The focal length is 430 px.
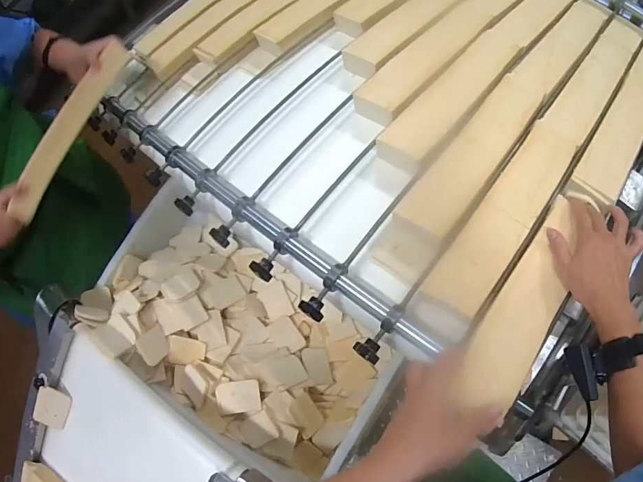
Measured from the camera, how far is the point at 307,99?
0.760 meters

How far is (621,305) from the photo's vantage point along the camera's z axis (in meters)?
0.392

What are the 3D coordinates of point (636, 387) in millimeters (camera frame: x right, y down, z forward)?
(308, 142, 320)

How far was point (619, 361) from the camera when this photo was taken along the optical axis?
1.189ft

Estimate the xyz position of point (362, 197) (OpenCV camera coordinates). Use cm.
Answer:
(6.0, -6.4, 63.3)

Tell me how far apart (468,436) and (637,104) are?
0.652m

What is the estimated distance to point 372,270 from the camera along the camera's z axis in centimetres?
60.1

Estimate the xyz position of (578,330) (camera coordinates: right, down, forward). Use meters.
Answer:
(0.364, 0.123, 0.519)

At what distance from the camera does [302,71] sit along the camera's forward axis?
772mm

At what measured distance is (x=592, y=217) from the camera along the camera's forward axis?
0.474m

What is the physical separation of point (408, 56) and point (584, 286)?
49.9 cm

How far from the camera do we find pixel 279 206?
66.9cm

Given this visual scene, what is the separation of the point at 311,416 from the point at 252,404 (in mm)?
117

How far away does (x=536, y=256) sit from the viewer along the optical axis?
1.643 feet

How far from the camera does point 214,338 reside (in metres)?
0.834
